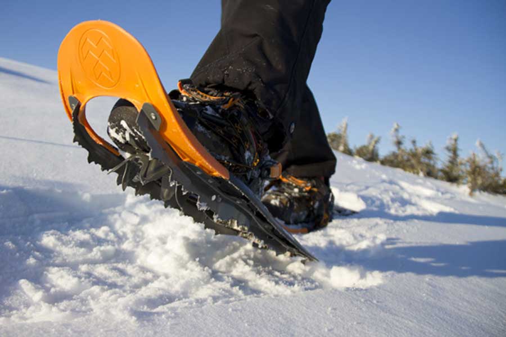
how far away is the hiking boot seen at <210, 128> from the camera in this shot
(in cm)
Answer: That's 63.8 cm.
